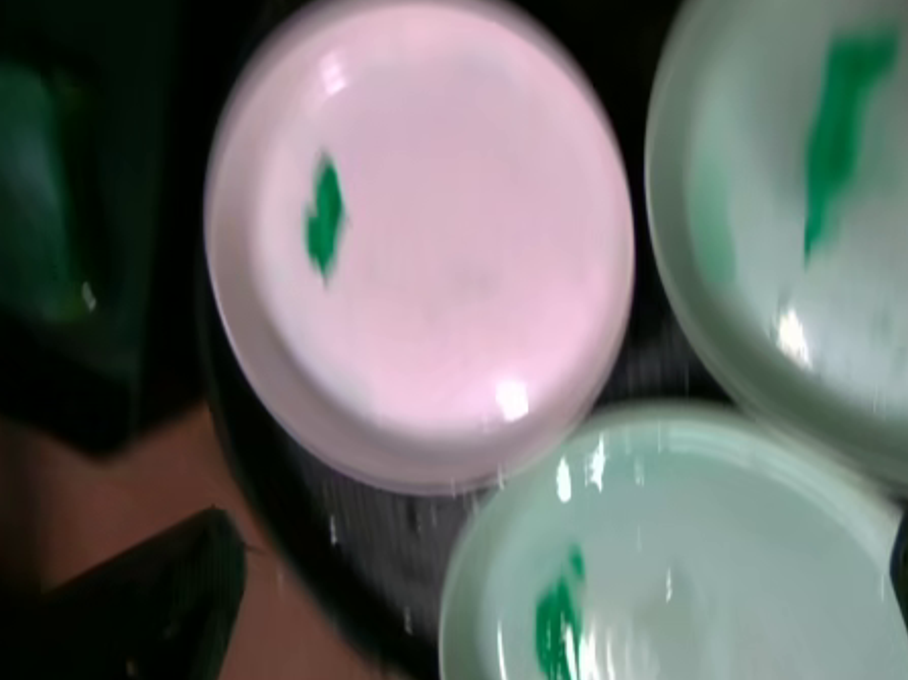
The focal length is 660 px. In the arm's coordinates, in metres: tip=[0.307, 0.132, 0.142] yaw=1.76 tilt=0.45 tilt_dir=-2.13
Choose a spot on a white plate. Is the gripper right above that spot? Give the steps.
White plate: pixel (419, 234)
Where the gripper would land: (696, 368)
Offset right in the image: about -0.110 m
Offset up in the image: about 0.047 m
Image right, in the arm's axes = (cos(yaw), sin(yaw)) = (cos(1.76), sin(1.76)) = (-0.188, 0.982)
Image up, in the arm's axes = (-sin(yaw), cos(yaw)) = (-0.982, -0.188)
Move = offset right * image right + offset up * image up = -0.110 * (-0.188, 0.982) + 0.047 * (-0.982, -0.188) = (-0.025, -0.117) m
Goal = tip + move = (0.307, 0.132) + (-0.025, -0.117) = (0.282, 0.015) m
Distance to move = sqrt((-0.025)^2 + (-0.117)^2) = 0.120 m
Lined up (within 0.02 m)? 0.120 >= 0.02, so no
